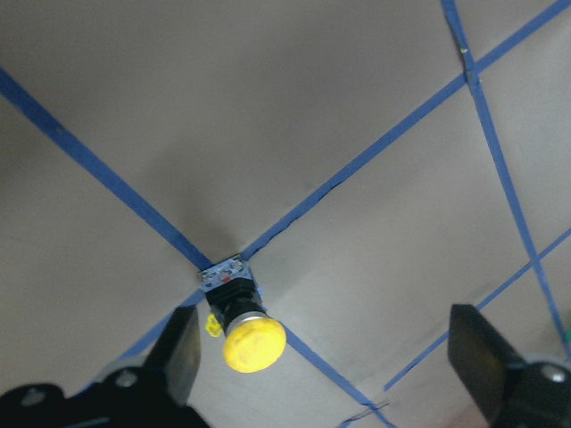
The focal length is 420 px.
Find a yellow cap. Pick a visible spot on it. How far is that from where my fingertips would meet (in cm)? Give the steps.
Where the fingertips would meet: pixel (322, 313), depth ≈ 15.9 cm
Yellow cap: pixel (254, 345), depth ≈ 23.7 cm
Ahead = object depth − fingertip depth = 23.7 − 15.9 = 7.8 cm
Right of the fingertips ≈ -3.3 cm
Down from the fingertips ≈ 3.7 cm
Straight-line distance = √(ahead² + right² + down²) = √(7.8² + (-3.3)² + 3.7²) = 9.2 cm
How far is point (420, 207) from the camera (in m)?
0.343
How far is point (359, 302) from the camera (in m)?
0.366
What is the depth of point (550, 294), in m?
0.472
